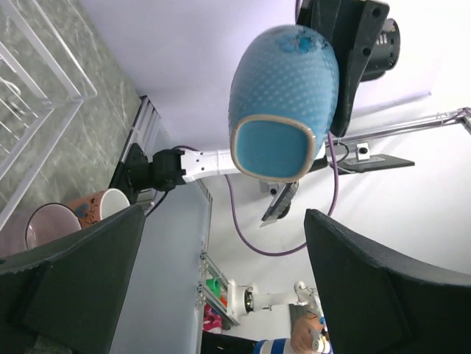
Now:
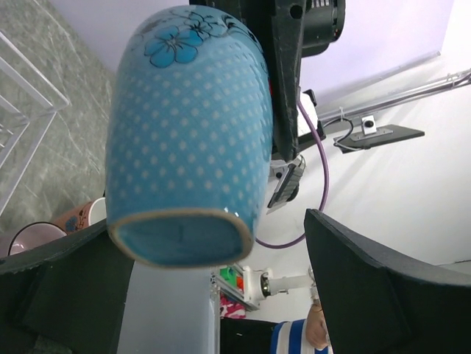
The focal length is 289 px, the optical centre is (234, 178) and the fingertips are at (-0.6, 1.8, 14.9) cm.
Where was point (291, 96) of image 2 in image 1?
[351, 97]
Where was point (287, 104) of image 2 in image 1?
[347, 101]
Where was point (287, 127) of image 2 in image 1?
[344, 114]
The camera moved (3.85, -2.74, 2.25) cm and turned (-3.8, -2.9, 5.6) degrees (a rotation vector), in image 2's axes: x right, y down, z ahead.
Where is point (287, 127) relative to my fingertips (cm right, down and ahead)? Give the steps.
In image 1: (344, 114)
Lens distortion: small
With the camera's turn undone = (344, 114) rotated by (3.8, 2.9, -5.6) degrees = (355, 80)
Parallax in x = 355 - 287 = 68 px
Pixels from centre = 355 - 234 = 121 px
Depth = (focal length * move right - pixels from centre * move ahead) / parallax = (289 * 3.85 - 121 * 2.25) / 68 = (1112.65 - 272.25) / 68 = 840.4 / 68 = 12.4 cm
Right of the camera = (x - centre x) * depth / focal length = (287 - 234) * 12.4 / 289 = 2.3 cm
Down from the camera = (y - centre y) * depth / focal length = (127 - 178) * 12.4 / 289 = -2.2 cm
From the fingertips = (right, down, depth) - fingertips = (2.3, -2.2, 12.4) - (-0.6, 1.8, 14.9) = (2.9, -4.0, -2.5) cm
Between the fingers? no
